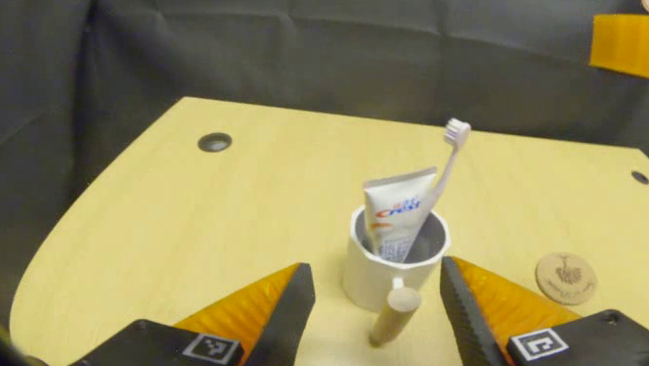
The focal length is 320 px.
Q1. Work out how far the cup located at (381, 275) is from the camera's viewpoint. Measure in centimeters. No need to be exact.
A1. 25 cm

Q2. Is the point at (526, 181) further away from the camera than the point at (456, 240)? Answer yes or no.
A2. yes

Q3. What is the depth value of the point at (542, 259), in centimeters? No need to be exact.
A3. 34 cm

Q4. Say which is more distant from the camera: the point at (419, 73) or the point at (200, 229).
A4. the point at (419, 73)

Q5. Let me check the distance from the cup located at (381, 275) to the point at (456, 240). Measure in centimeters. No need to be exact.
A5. 19 cm

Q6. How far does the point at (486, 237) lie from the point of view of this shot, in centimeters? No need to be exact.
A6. 39 cm

